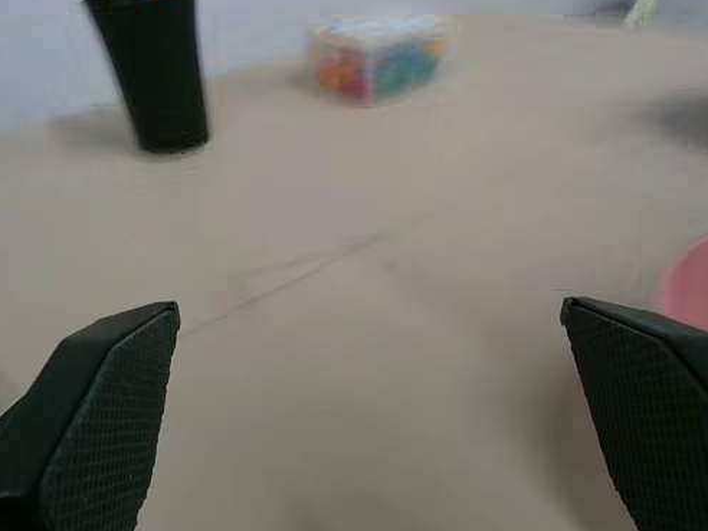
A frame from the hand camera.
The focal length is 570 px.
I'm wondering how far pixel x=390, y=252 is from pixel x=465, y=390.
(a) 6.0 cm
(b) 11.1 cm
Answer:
b
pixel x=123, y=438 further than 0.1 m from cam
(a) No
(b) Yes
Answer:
a
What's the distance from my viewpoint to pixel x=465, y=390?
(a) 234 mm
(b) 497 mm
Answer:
a
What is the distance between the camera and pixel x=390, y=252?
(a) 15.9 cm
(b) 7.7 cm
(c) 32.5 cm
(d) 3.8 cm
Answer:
c
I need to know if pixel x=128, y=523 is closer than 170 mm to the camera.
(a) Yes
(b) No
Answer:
a
